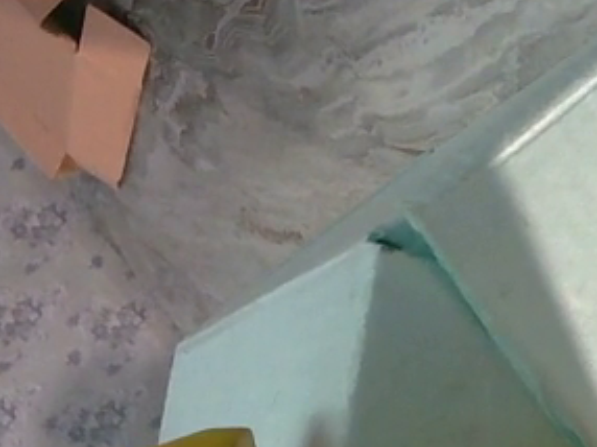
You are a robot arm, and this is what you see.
**Question:** Camera distance of the spot at pixel column 443, row 303, in centimeters? Leave out the unit.
**Answer:** 9.9

**Question:** Between the spot at pixel column 585, row 153 and the spot at pixel column 435, row 328, what's the distance, in centimeters? Leave out the unit.
**Answer:** 3.2

**Question:** Find the distance between the spot at pixel column 497, row 40 and the camera. [centimeters] Leave out the unit.
**Answer:** 21.0

**Question:** Can you estimate how far the spot at pixel column 443, row 303 is from the spot at pixel column 497, row 40, in centimeters? Leave out the unit.
**Answer:** 13.0

**Question:** At what distance from the camera does the spot at pixel column 585, row 153 appear, in centimeters? Leave out the unit.
**Answer:** 10.6

**Question:** which of the spot at pixel column 385, row 147 and the spot at pixel column 3, row 172 does the camera see from farther away
**Answer:** spot at pixel column 3, row 172

**Question:** The spot at pixel column 314, row 53 nearer to the lens than the spot at pixel column 435, row 328?
**Answer:** nope

**Question:** How far is it from the spot at pixel column 3, row 172 over to the spot at pixel column 314, row 53, in centimeters? Leave out the unit.
**Answer:** 57.5

